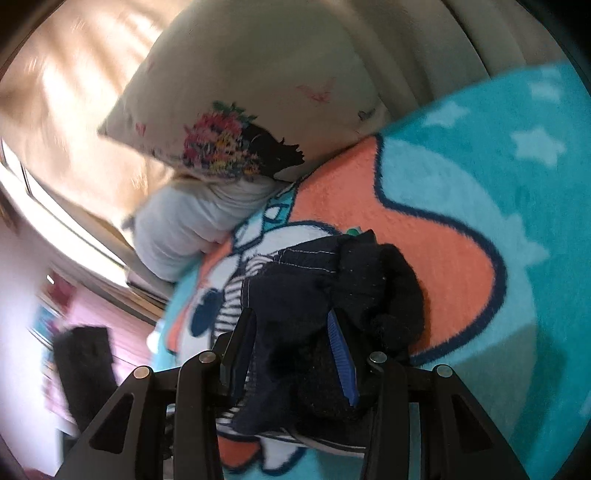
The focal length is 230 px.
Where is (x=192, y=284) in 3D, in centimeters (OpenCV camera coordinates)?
(-21.7, 6.8, 46.1)

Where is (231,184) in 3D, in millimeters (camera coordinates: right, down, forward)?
(-97, -113, 349)

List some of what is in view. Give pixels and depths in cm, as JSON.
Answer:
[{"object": "dark bunched pants", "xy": [332, 295], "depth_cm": 11.4}, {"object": "blanket", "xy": [480, 207], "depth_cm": 11.1}]

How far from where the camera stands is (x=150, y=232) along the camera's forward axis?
40.1 centimetres

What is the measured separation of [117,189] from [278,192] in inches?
15.38

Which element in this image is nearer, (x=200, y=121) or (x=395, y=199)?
(x=395, y=199)

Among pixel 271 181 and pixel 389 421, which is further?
pixel 271 181

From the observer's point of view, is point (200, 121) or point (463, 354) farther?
point (200, 121)

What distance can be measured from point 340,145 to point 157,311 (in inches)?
65.47

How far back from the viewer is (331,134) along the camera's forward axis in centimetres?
24.6

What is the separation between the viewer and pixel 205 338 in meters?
0.29

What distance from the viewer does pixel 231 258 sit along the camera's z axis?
1.202 feet

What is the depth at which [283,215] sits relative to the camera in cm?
30.1

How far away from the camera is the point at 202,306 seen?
35.8 cm

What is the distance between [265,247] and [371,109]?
0.744 feet

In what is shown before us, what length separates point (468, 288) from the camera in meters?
0.10

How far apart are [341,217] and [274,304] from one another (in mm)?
121

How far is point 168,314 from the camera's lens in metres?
0.47
